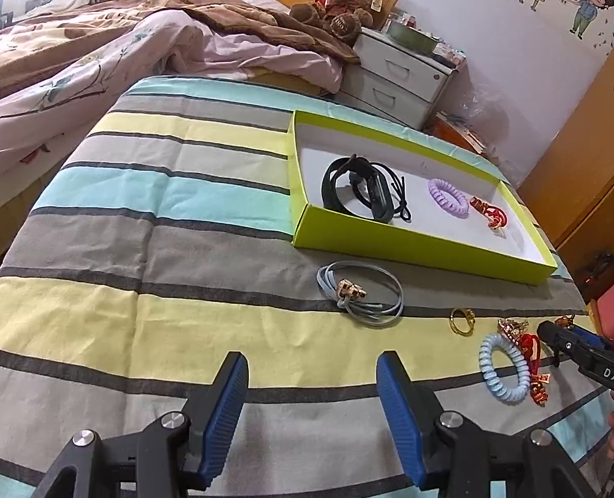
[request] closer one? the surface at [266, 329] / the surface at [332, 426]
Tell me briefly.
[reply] The surface at [332, 426], I think.
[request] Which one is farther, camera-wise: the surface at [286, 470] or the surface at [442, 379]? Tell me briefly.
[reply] The surface at [442, 379] is further.
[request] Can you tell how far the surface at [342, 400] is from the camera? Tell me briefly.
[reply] Somewhere near 14.2cm.
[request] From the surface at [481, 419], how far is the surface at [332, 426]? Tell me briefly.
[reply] They're about 10.2cm apart.
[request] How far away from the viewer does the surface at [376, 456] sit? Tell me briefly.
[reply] The surface at [376, 456] sits about 12.6cm away.
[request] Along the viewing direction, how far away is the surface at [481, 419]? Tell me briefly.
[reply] Maybe 15.4cm.
